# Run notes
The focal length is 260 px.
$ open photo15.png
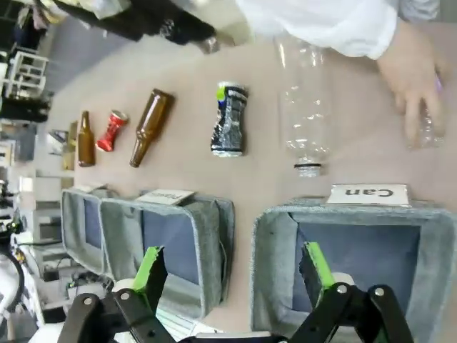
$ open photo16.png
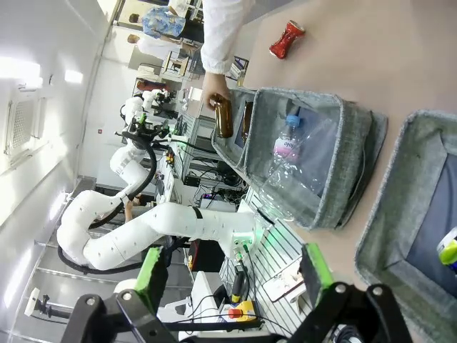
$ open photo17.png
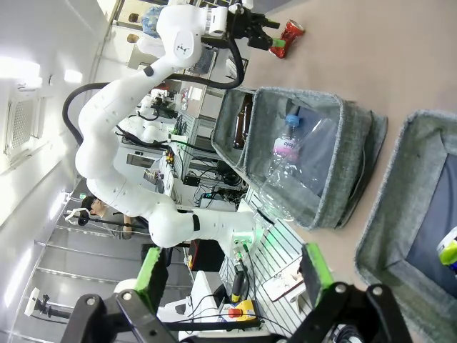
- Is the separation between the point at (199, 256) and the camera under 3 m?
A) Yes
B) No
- A)
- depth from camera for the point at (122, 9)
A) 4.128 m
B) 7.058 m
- A)
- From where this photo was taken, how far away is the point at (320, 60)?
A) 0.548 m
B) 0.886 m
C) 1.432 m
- A)
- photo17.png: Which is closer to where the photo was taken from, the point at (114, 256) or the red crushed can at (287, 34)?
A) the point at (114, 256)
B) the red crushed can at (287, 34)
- B)
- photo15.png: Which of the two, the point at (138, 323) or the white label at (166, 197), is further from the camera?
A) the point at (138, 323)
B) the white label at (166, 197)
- B)
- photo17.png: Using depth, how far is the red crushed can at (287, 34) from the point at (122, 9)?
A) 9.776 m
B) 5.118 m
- B)
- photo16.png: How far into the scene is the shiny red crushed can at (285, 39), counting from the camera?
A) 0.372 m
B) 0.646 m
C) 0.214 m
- B)
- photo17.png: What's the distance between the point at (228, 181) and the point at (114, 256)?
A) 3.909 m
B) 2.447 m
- B)
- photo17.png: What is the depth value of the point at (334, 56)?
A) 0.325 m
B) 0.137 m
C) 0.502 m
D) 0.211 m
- C)
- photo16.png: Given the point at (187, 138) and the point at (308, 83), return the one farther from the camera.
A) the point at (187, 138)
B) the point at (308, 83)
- A)
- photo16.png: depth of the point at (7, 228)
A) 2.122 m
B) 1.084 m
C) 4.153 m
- A)
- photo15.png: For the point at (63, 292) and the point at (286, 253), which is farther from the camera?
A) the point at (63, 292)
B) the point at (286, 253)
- A)
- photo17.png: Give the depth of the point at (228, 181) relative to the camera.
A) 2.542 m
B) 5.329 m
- A)
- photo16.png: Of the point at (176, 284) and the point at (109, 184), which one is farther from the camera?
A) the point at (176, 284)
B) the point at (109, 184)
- B)
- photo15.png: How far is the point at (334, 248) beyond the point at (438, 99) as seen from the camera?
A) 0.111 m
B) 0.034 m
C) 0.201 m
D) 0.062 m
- A)
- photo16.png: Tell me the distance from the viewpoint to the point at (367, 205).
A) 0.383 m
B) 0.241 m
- A)
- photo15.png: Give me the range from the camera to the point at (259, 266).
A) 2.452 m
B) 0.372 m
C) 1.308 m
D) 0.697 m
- B)
